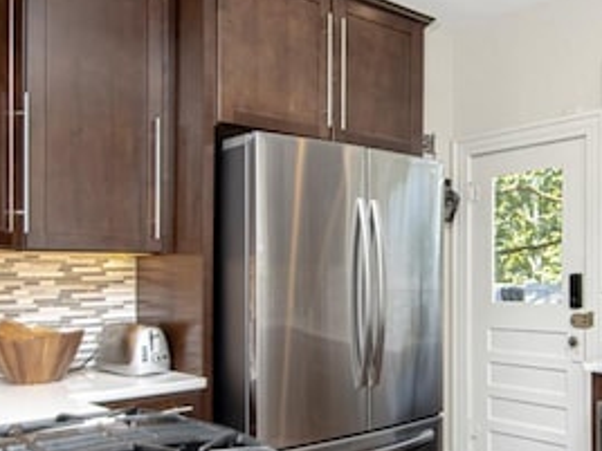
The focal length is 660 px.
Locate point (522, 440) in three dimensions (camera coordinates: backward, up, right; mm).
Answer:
(-3458, -1202, 1228)

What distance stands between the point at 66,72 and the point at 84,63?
73mm

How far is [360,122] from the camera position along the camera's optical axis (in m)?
2.85

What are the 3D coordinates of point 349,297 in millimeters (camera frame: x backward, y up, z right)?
(-2491, -273, 189)

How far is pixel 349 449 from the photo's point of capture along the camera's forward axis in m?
2.45

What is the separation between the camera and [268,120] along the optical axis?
2610mm

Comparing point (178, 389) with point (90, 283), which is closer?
point (178, 389)

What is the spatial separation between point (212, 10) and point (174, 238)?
836mm

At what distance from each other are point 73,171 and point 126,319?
695mm

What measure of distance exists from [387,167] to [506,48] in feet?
5.17

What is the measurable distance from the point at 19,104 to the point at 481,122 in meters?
2.41

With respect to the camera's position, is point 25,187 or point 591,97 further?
point 591,97

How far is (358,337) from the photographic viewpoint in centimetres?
250

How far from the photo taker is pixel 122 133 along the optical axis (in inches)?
104

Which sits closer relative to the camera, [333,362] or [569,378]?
[333,362]

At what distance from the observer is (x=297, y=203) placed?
2409mm

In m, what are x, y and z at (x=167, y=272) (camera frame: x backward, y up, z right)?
(-2.69, -0.19, -0.49)

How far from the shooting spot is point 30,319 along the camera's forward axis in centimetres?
272

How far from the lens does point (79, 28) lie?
258cm

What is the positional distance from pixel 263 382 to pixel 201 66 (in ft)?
3.74

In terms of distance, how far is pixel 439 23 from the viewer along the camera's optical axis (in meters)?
3.94
